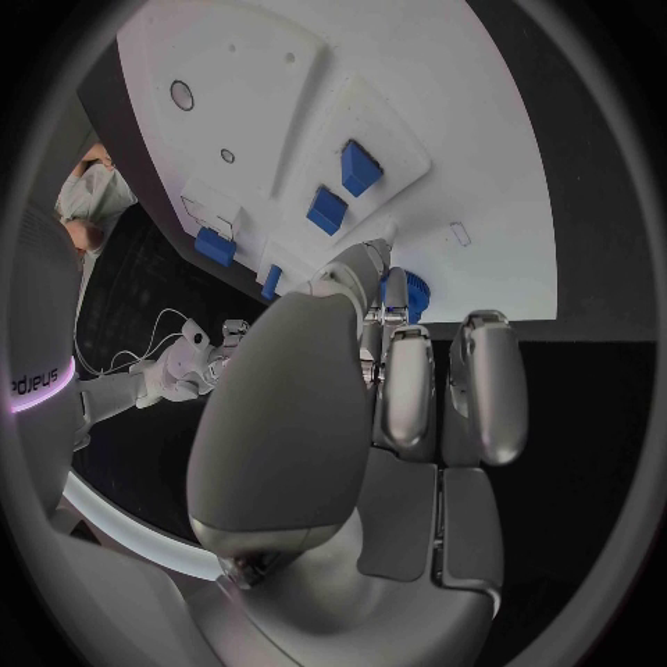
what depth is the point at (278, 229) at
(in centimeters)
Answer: 18.2 centimeters
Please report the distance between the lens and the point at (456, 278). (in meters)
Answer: 0.137 meters
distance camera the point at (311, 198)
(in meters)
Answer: 0.116 meters
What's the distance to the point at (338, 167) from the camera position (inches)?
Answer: 3.5 inches
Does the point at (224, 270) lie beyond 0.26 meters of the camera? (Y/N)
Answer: Y
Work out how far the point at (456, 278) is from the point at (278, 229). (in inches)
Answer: 6.9 inches
